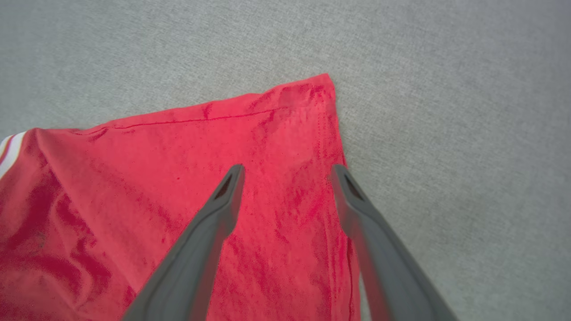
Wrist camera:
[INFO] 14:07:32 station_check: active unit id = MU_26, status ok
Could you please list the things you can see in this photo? Red cloth, two dark gripper fingers, grey surface
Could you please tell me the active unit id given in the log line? MU_26
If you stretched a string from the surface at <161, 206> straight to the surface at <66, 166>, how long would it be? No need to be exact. 10 cm
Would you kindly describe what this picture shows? Two dark gripper fingers are held over a piece of red fabric with a bit of white trim at the left edge, lying on a plain grey surface.
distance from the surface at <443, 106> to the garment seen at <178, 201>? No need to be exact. 23 cm
